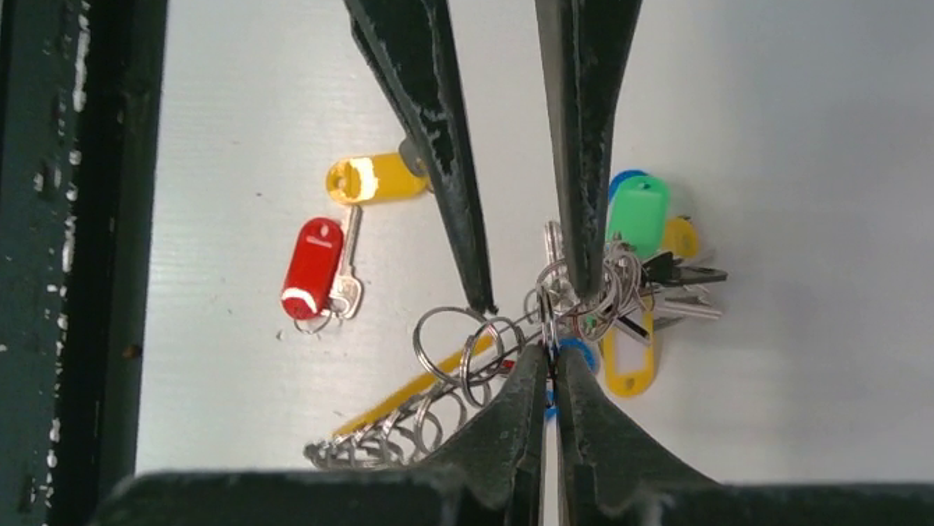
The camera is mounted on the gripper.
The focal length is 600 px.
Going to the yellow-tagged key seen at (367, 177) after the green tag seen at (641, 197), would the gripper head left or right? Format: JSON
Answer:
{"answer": "left"}
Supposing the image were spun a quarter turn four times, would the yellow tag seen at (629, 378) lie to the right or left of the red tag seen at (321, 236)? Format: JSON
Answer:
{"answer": "right"}
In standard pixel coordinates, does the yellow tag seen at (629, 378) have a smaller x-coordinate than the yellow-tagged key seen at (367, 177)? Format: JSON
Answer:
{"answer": "no"}
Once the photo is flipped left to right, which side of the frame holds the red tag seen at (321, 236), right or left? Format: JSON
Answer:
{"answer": "right"}
